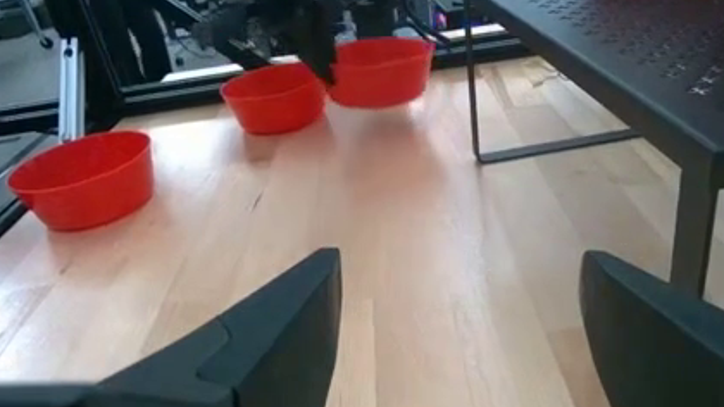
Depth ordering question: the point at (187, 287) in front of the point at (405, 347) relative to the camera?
no
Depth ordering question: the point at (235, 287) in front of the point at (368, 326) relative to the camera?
no
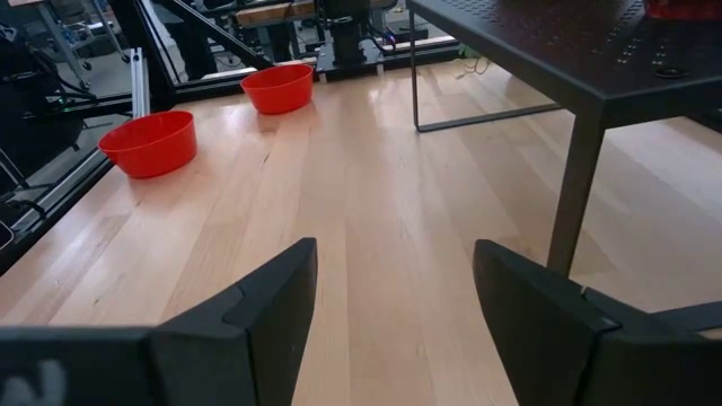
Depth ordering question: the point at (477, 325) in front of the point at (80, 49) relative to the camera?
yes
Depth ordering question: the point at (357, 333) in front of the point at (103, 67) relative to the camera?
yes
